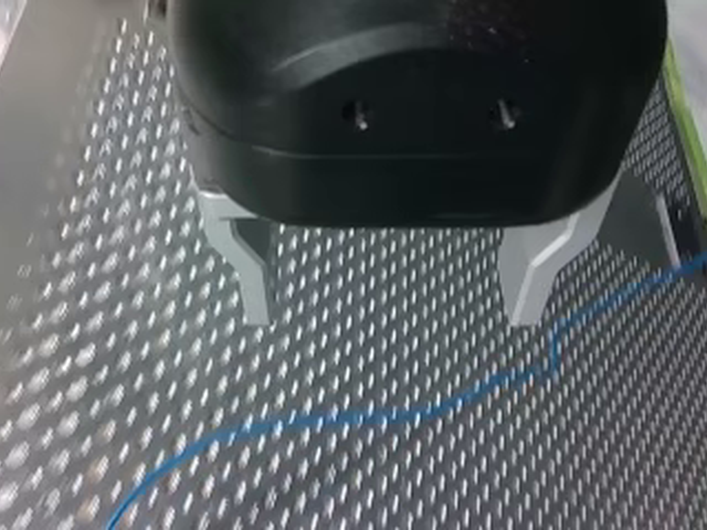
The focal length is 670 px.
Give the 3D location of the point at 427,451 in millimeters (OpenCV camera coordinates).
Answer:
(52, 132, 472)

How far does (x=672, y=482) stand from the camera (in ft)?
1.980

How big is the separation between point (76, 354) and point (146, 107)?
0.192 metres

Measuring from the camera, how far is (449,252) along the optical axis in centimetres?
58.1

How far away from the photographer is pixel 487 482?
48.9 cm

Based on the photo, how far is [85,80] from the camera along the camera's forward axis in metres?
0.458

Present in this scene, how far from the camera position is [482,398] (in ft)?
1.720

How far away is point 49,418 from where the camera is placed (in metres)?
0.349

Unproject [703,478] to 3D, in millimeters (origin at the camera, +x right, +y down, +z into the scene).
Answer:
(326, 199, 630)

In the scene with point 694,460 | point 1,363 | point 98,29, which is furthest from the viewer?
point 694,460

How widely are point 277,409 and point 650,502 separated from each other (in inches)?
14.00

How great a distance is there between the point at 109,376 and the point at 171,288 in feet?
0.231

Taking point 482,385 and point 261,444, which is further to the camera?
point 482,385

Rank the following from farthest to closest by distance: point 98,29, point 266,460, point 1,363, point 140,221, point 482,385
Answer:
point 482,385 → point 98,29 → point 140,221 → point 266,460 → point 1,363

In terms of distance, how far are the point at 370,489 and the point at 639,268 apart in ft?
1.472

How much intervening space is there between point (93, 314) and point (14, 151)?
114 mm

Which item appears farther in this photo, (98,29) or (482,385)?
(482,385)

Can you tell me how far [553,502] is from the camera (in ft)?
1.690

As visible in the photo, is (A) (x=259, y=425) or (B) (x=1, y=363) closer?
(B) (x=1, y=363)

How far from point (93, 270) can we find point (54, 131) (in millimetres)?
99

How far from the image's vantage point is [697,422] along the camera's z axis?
66.5 centimetres

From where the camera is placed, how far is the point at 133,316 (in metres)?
0.400

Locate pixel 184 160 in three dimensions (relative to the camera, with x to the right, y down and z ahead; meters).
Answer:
(-0.119, -0.074, 0.473)
